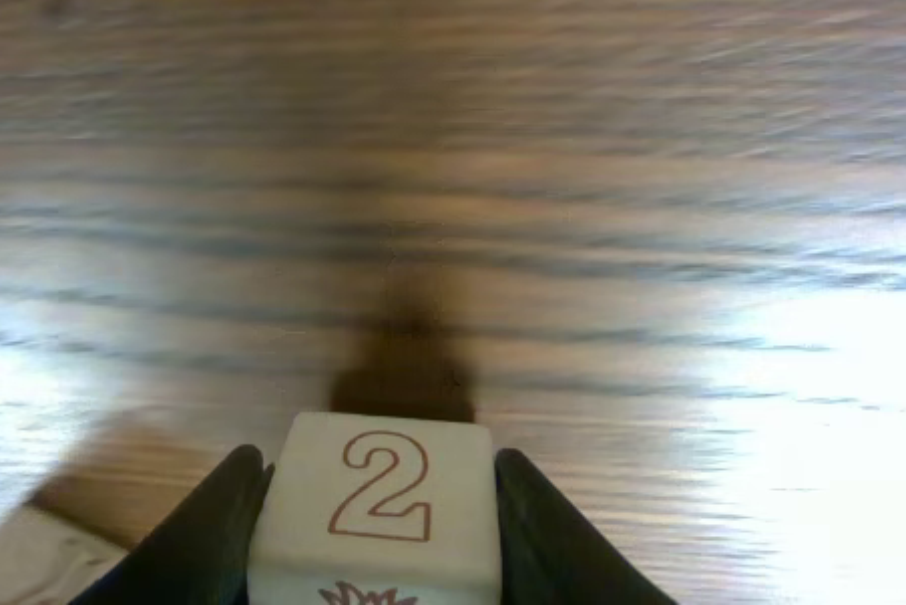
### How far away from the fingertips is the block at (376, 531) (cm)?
Roughly 2.0 cm.

